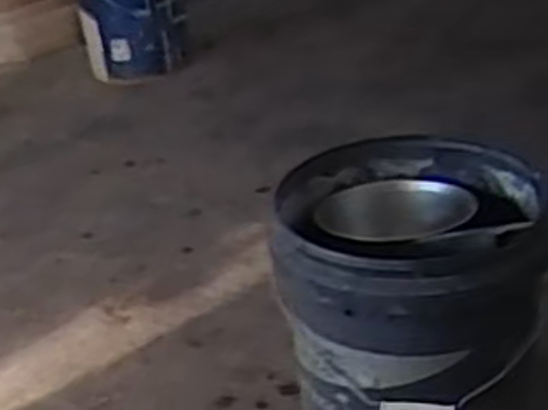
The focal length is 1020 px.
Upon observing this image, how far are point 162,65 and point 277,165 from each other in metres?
0.59

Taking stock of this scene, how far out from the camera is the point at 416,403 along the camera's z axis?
104.6 centimetres

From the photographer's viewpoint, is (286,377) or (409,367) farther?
(286,377)

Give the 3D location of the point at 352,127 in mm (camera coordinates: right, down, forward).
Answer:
(166, -165, 2208)

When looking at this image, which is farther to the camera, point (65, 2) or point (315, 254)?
point (65, 2)

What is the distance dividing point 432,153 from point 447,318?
27.8 centimetres

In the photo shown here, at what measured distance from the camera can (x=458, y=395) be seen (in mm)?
1045

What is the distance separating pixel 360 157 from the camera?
122.2cm

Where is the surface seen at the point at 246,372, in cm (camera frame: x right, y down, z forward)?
(-3.9, 23.6, 143.1)

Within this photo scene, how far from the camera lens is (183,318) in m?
1.57

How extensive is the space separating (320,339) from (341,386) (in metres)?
0.06

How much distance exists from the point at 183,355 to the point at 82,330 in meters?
0.18

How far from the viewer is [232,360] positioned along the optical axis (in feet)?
4.77

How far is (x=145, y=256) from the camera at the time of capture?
5.713 feet

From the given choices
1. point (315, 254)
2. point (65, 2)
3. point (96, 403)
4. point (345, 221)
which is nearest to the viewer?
point (315, 254)

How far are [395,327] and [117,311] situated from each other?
2.247ft

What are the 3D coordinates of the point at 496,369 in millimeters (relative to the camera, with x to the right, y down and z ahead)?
(223, 166, 1045)

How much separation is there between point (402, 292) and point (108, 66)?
168.1 centimetres

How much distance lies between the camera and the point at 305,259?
3.384 ft

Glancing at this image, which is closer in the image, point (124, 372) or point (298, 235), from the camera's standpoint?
point (298, 235)

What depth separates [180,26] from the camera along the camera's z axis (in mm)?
2532

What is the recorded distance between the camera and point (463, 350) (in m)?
1.03

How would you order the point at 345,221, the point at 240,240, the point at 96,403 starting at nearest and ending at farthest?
1. the point at 345,221
2. the point at 96,403
3. the point at 240,240
